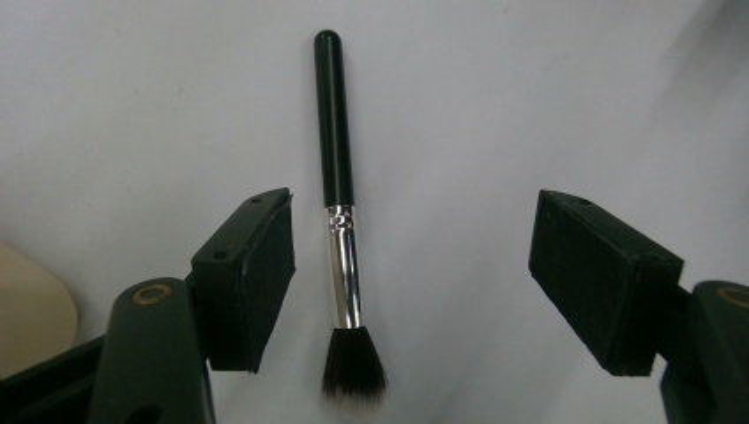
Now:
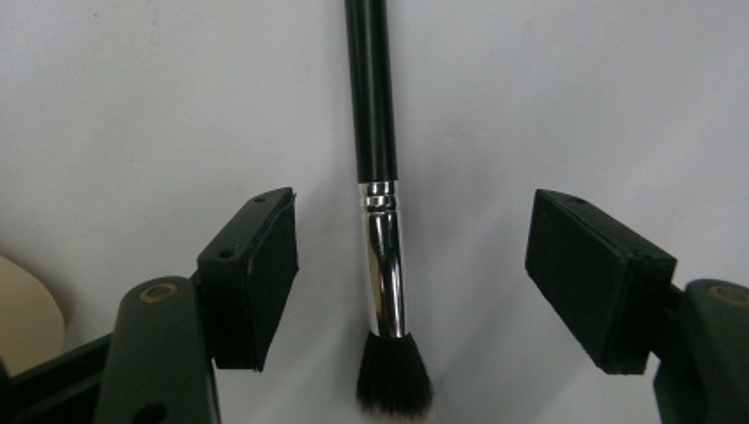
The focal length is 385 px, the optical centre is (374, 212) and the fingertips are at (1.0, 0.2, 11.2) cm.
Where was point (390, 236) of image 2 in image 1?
[350, 249]
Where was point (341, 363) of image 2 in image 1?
[310, 363]
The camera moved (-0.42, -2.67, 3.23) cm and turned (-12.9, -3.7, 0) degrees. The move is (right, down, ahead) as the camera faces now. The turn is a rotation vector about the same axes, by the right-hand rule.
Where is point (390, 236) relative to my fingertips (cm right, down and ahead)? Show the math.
Same point in image 1: (350, 249)
Lens distortion: small
Without the rotation = (350, 249) rotated by (12.9, 3.7, 0) degrees = (375, 162)
Disparity in y = 162 - 236 = -74 px
Pixels from centre = 162 - 212 = -50 px
Depth = (focal length * move down - pixels from centre * move ahead) / disparity = (385 * (-2.67) - (-50) * 3.23) / (-74) = (-1027.95 - (-161.5)) / (-74) = -866.45 / (-74) = 11.7 cm
Right of the camera = (x - centre x) * depth / focal length = (390 - 374) * 11.7 / 385 = 0.5 cm
Down from the camera = (y - centre y) * depth / focal length = (236 - 212) * 11.7 / 385 = 0.7 cm
From the fingertips = (right, down, depth) - fingertips = (0.5, 0.7, 11.7) - (1.0, 0.2, 11.2) = (-0.5, 0.5, 0.5) cm
Between the fingers? yes
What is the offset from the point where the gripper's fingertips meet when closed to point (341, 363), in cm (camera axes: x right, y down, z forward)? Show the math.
Same point in image 1: (310, 363)
Lens distortion: small
Without the rotation = (310, 363) rotated by (12.9, 3.7, 0) degrees = (338, 269)
Disparity in y = 269 - 363 = -94 px
Pixels from centre = 269 - 212 = 57 px
Depth = (focal length * move down - pixels from centre * move ahead) / disparity = (385 * (-2.67) - 57 * 3.23) / (-94) = (-1027.95 - 184.11) / (-94) = -1212.06 / (-94) = 12.9 cm
Right of the camera = (x - centre x) * depth / focal length = (341 - 374) * 12.9 / 385 = -1.1 cm
Down from the camera = (y - centre y) * depth / focal length = (363 - 212) * 12.9 / 385 = 5.1 cm
From the fingertips = (right, down, depth) - fingertips = (-1.1, 5.1, 12.9) - (1.0, 0.2, 11.2) = (-2.1, 4.9, 1.7) cm
Between the fingers? no
